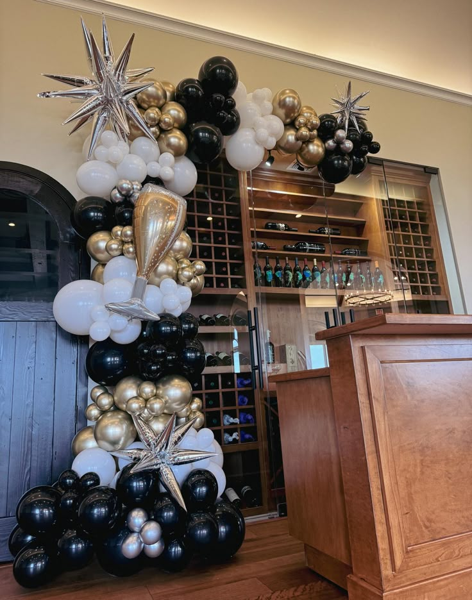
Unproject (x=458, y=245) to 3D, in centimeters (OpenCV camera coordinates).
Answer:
(206, -51, 381)

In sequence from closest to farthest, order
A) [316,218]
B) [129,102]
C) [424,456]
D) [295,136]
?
[424,456] → [129,102] → [295,136] → [316,218]

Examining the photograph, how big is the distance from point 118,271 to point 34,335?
709mm

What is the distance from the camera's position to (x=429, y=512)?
3.97ft

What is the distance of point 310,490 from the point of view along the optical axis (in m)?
1.54

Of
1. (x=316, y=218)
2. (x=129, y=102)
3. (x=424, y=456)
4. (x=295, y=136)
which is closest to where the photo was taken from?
(x=424, y=456)

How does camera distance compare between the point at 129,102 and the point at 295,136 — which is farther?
the point at 295,136

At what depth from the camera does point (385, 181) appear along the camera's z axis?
3.70m

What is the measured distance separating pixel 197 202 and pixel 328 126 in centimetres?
109

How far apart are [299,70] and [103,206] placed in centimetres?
243

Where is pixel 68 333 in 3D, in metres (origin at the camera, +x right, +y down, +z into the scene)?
(-0.96, 0.19, 2.37)

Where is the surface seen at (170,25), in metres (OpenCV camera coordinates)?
(-0.49, -2.08, 3.12)

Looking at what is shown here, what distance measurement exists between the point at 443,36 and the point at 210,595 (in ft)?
15.0

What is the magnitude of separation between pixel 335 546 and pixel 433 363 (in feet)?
2.30

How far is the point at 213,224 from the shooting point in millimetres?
3229

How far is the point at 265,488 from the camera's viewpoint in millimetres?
2680

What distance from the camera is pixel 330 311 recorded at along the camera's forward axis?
3119 millimetres

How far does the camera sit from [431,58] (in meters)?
3.98

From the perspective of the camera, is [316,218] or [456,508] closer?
[456,508]

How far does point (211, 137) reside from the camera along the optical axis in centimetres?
226

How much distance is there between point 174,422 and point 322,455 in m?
0.70

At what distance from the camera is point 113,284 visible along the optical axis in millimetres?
1898

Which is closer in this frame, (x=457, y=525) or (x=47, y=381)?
(x=457, y=525)
